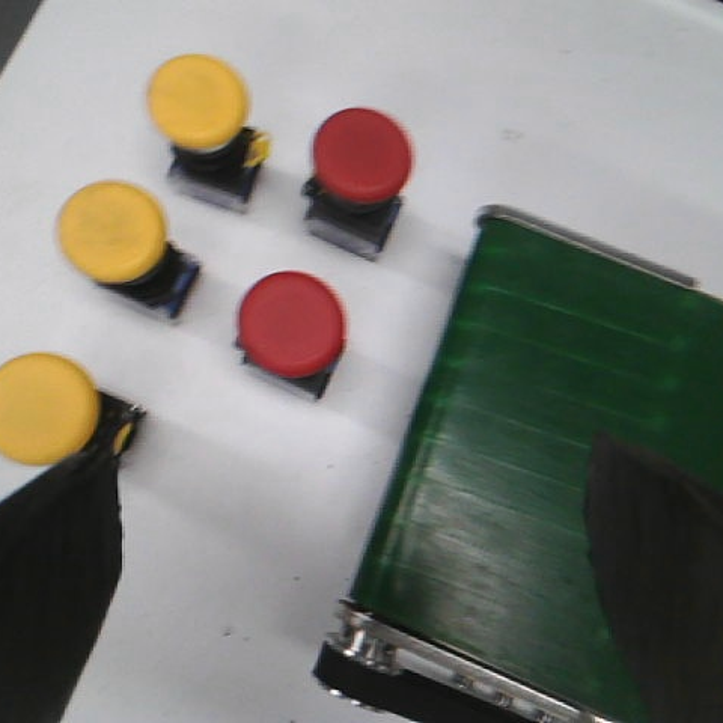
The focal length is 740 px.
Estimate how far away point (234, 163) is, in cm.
30.5
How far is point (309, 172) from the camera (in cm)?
34.9
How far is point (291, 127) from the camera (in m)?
0.353
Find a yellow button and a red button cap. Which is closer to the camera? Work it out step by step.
Yellow button: pixel (41, 398), depth ≈ 24.5 cm
Red button cap: pixel (362, 149), depth ≈ 27.2 cm
Depths: 24.5 < 27.2
Answer: yellow button
